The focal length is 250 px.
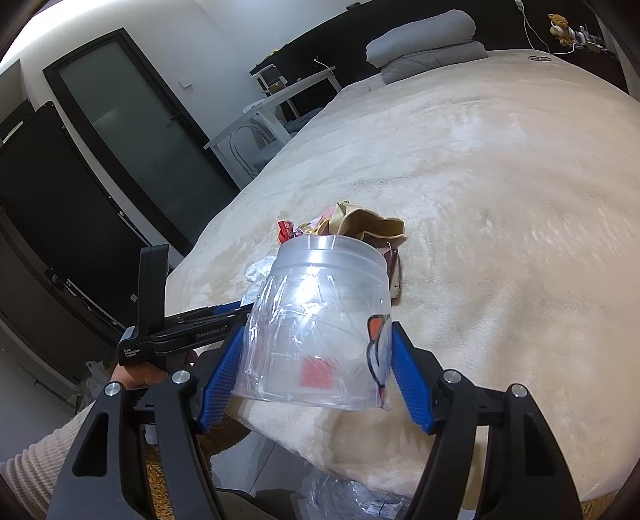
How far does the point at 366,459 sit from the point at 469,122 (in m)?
0.51

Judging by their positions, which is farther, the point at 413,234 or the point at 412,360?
the point at 413,234

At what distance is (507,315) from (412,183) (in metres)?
0.22

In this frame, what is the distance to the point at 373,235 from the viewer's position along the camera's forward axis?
0.793 ft

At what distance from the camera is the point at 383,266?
11.6cm

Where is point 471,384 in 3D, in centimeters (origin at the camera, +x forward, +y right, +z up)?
(6.5, 5.1, -4.1)

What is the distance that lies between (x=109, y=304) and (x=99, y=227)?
1.286 feet

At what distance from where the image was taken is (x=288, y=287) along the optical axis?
9.7 centimetres

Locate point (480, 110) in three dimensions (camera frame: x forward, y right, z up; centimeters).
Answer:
(35.0, 31.4, 29.2)

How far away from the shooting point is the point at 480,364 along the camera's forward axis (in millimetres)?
146

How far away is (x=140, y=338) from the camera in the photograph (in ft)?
0.57

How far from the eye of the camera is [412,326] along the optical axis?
0.660 ft

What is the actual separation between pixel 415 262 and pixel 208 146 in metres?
1.55

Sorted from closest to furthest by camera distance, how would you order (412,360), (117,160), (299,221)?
1. (412,360)
2. (299,221)
3. (117,160)

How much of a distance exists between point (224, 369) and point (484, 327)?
18.0 centimetres

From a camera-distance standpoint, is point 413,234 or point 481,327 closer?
point 481,327

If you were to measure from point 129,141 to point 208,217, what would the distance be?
0.76 meters

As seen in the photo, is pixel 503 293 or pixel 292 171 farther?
pixel 292 171

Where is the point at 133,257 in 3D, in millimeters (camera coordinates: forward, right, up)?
(1012, -938, 16)

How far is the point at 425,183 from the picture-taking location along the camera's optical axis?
0.972ft

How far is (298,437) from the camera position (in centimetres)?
19.0

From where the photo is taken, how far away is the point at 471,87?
0.42 m

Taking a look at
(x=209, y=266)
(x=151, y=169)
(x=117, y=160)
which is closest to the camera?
(x=209, y=266)
